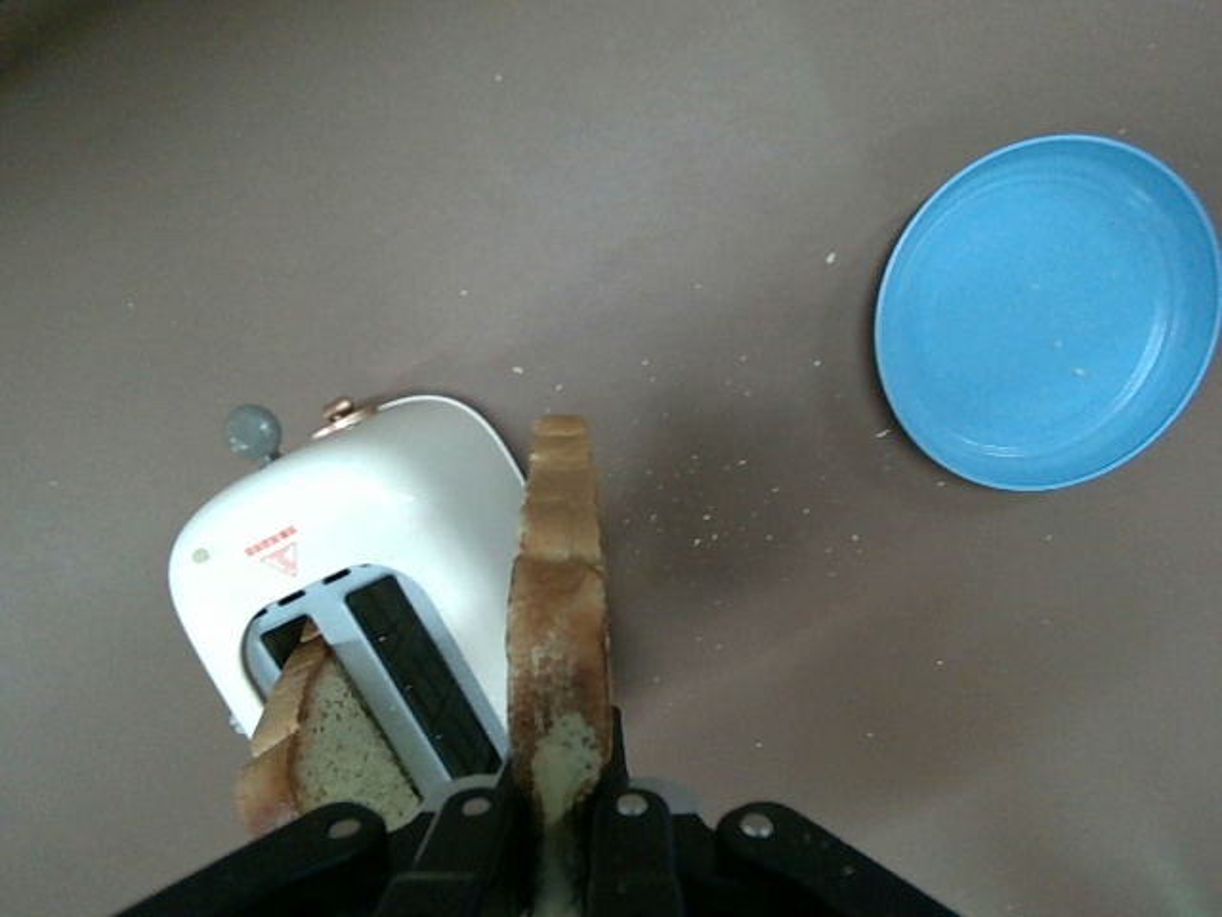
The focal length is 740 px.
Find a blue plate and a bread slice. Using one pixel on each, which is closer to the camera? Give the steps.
Blue plate: at (1045, 325), depth ≈ 43.6 cm
Bread slice: at (319, 749), depth ≈ 28.7 cm
Depths: 28.7 < 43.6
Answer: bread slice
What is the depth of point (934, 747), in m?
0.502
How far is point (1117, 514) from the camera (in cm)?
46.7
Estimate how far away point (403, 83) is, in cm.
41.5
